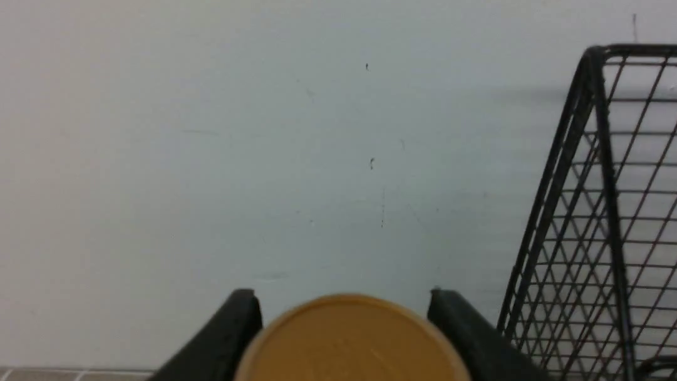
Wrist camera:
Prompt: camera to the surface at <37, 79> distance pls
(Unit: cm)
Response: approx. 25 cm

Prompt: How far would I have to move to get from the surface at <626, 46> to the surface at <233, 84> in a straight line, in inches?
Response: approx. 6 in

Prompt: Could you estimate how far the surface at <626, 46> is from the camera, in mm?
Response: approx. 223 mm

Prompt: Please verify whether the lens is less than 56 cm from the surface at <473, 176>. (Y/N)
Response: Y

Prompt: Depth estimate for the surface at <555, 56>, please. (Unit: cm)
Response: approx. 24 cm

